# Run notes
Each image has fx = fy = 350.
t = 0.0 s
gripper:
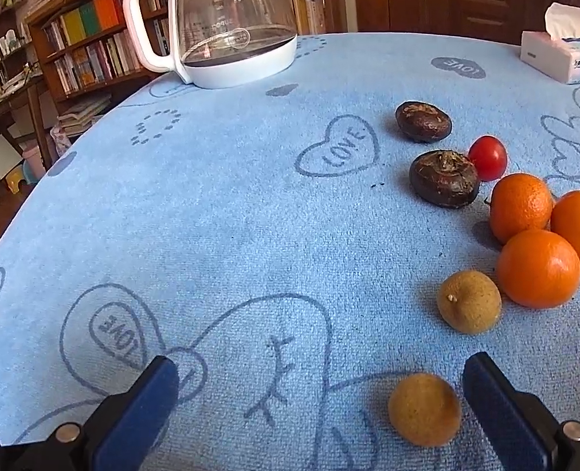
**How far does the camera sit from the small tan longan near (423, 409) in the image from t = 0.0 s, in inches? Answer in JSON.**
{"value_in": 4.0}

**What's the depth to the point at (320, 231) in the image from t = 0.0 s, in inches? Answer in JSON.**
{"value_in": 7.6}

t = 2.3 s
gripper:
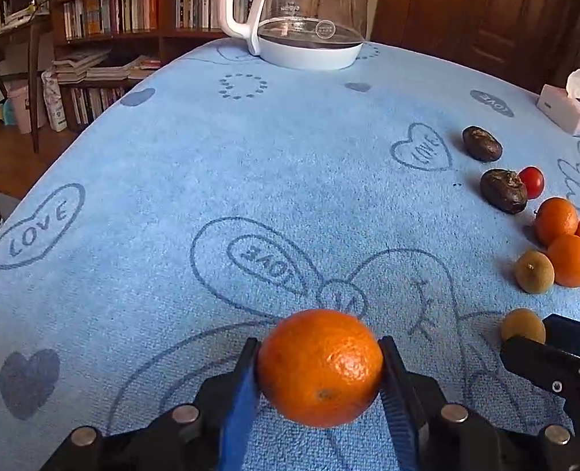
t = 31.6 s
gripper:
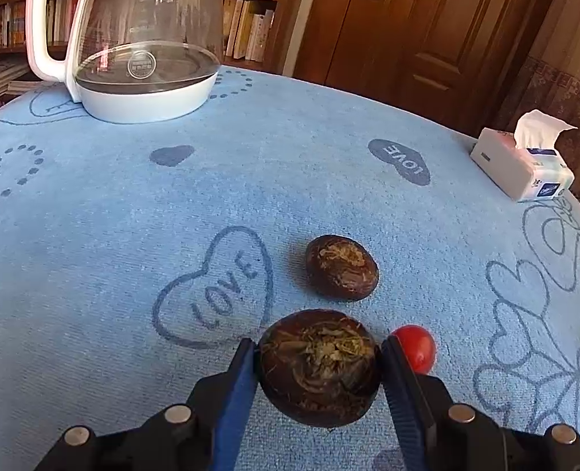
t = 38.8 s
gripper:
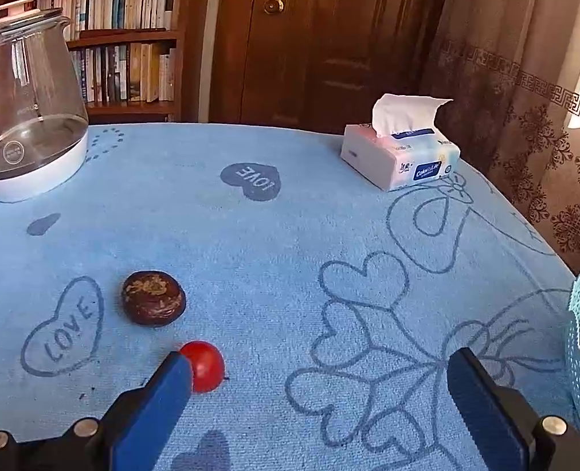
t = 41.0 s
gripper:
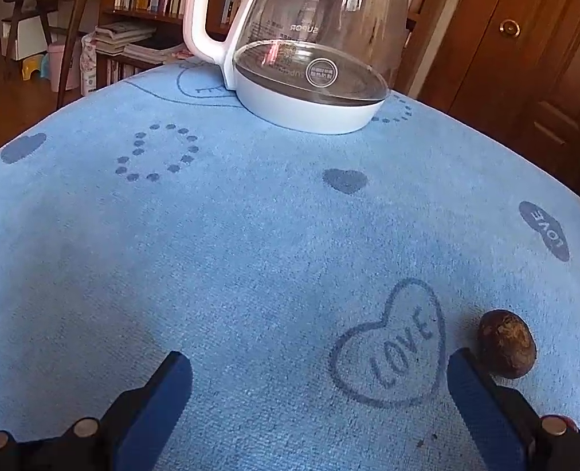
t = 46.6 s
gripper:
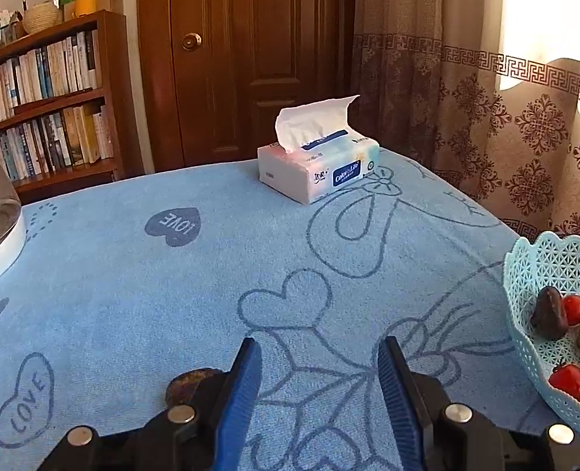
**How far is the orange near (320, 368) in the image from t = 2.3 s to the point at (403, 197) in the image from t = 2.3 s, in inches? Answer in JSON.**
{"value_in": 7.0}

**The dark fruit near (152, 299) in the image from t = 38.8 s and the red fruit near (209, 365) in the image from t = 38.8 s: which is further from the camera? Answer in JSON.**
{"value": "dark fruit"}

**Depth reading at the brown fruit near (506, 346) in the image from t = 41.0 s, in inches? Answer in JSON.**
{"value_in": 5.9}

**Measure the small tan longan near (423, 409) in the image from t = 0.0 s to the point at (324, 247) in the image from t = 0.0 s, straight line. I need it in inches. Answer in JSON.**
{"value_in": 4.0}

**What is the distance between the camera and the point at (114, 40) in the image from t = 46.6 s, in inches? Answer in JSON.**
{"value_in": 37.8}

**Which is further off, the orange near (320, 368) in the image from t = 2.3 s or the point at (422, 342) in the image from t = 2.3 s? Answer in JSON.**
{"value": "point at (422, 342) in the image from t = 2.3 s"}

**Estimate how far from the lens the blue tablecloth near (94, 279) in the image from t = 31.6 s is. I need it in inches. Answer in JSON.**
{"value_in": 6.4}

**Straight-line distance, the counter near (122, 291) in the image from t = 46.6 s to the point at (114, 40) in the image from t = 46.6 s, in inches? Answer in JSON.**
{"value_in": 42.9}

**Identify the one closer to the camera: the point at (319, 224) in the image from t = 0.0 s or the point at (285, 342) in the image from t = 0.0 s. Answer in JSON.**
{"value": "point at (285, 342) in the image from t = 0.0 s"}

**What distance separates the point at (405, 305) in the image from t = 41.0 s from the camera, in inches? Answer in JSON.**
{"value_in": 7.1}

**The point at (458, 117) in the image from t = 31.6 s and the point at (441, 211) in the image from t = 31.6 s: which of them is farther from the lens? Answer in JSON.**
{"value": "point at (458, 117) in the image from t = 31.6 s"}

